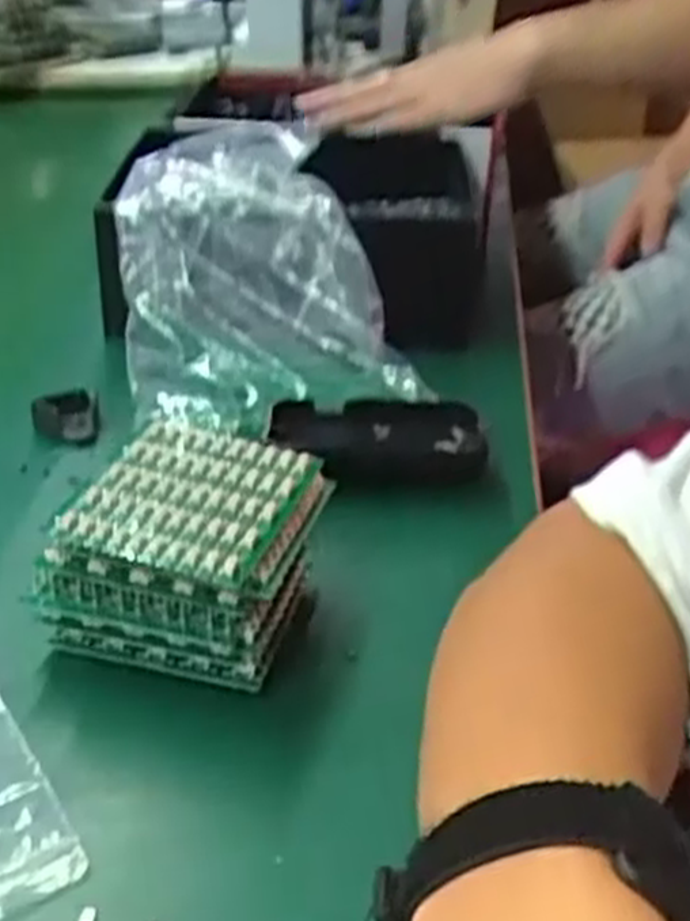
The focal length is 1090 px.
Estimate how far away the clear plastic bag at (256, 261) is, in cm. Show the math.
Edges: (131, 393), (435, 393)
Physical size: about 17.7 cm
Size in the image = 435 - 131 = 304 px
Distance from the camera = focal length * physical size / size in the image = 1090 * 17.7 / 304 = 63.5 cm
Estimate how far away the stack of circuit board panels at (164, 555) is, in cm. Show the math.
Edges: (50, 527), (305, 583)
Physical size: about 10.6 cm
Size in the image = sqrt((305 - 50)^2 + (583 - 527)^2) = 261 px
Distance from the camera = focal length * physical size / size in the image = 1090 * 10.6 / 261 = 44.3 cm
